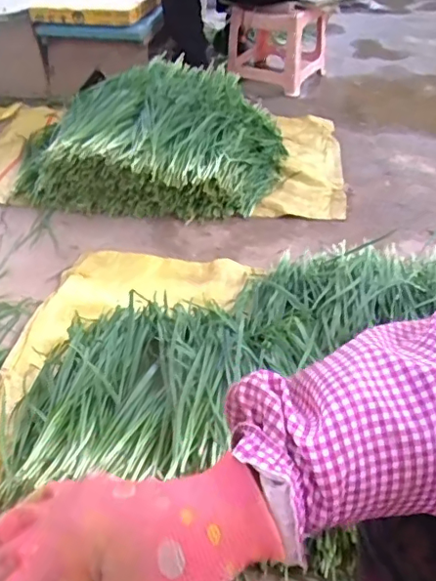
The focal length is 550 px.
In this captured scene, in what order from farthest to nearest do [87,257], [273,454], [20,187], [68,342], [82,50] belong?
[82,50] → [20,187] → [87,257] → [68,342] → [273,454]

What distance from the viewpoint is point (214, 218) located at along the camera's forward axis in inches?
48.88

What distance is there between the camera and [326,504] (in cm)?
26.7

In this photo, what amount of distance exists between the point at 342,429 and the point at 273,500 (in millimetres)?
51

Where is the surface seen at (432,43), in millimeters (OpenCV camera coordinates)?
(831, -958, 2140)

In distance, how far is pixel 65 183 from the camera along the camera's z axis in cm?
126.3

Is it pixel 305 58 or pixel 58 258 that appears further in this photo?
pixel 305 58

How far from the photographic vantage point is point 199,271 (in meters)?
1.105

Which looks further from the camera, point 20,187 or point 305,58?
point 305,58

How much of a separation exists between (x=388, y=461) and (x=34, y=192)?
118.6 centimetres

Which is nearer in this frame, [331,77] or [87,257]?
[87,257]

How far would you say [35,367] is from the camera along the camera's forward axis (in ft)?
2.906

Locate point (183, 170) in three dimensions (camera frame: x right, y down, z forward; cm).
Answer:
(-7.6, -26.3, 119.8)

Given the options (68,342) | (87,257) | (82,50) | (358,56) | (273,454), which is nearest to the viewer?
(273,454)

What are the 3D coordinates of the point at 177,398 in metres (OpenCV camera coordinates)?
(-0.054, 0.143, 0.717)

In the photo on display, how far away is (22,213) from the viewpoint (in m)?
1.284

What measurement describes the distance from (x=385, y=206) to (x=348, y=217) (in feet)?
0.403

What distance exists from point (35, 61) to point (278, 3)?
2.544ft

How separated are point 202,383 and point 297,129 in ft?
3.494

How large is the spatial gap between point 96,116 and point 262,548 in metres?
1.153

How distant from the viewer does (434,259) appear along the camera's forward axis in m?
1.019

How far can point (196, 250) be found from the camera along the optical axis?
1.161 metres

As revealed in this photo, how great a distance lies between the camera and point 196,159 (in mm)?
1216
